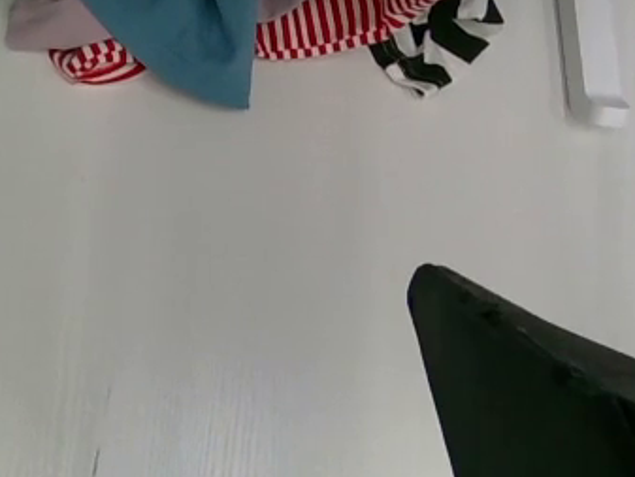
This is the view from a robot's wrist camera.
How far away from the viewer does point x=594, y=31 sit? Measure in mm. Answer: about 550mm
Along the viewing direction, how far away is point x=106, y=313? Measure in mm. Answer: about 411mm
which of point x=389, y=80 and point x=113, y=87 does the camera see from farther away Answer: point x=389, y=80
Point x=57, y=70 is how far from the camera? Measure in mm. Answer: about 426mm
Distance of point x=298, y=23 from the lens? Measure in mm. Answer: about 465mm
